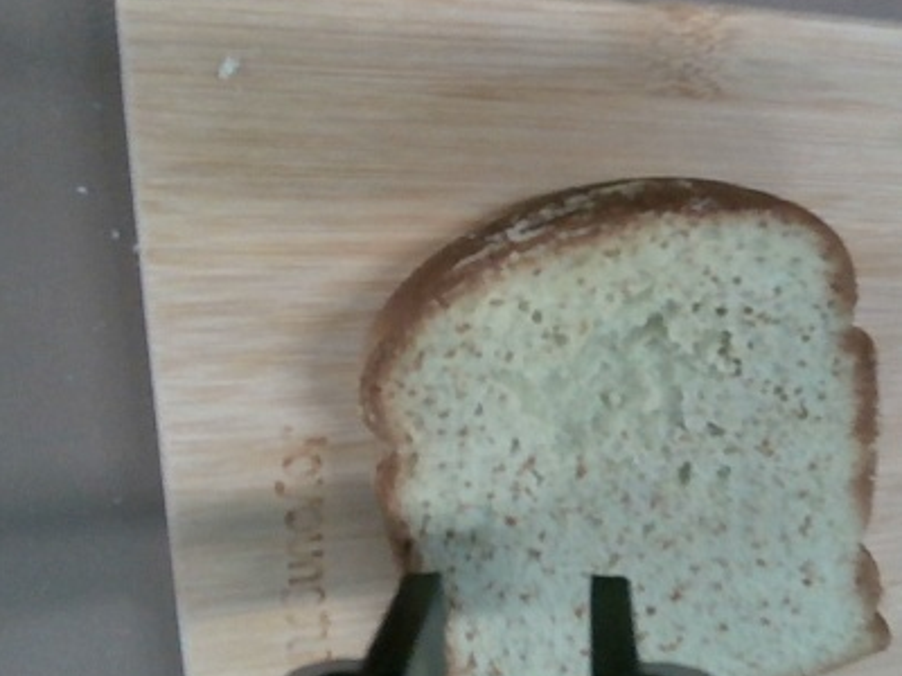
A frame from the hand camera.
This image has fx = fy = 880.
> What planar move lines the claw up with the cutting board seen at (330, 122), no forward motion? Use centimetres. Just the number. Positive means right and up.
[-3.3, +9.4]
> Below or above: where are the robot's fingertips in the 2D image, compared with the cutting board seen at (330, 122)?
below
